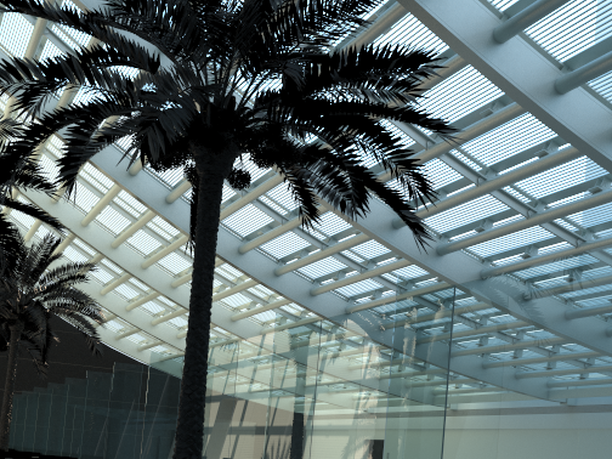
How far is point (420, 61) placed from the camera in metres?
11.5

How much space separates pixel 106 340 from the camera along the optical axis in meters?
40.5

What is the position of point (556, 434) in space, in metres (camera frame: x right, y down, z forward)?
(1.65, 1.33, 6.79)

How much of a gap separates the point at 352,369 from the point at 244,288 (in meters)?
16.1

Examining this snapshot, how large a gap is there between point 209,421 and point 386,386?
4.57 meters

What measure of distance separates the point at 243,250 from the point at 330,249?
318cm

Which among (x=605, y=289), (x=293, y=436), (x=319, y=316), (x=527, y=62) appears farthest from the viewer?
(x=319, y=316)

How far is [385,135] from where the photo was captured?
1194 centimetres

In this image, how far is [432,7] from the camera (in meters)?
12.2

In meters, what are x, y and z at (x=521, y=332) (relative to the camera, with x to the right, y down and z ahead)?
(1.52, 0.72, 7.42)

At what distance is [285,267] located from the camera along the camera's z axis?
76.4ft

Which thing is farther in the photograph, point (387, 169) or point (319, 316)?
point (319, 316)

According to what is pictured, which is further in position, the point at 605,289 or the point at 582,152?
the point at 582,152

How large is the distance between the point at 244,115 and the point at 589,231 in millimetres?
7397

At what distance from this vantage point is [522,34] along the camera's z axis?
41.7ft

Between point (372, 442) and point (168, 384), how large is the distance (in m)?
7.23

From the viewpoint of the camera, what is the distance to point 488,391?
768cm

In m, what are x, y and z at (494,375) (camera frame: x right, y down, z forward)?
(1.38, 1.06, 7.64)

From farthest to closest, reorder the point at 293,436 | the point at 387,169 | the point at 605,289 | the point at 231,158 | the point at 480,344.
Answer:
the point at 387,169
the point at 231,158
the point at 293,436
the point at 480,344
the point at 605,289

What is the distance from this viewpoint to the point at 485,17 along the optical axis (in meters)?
12.4

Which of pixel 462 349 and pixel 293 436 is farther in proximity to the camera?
pixel 293 436

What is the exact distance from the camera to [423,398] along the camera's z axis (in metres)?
8.19

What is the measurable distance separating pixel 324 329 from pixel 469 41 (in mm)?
3770
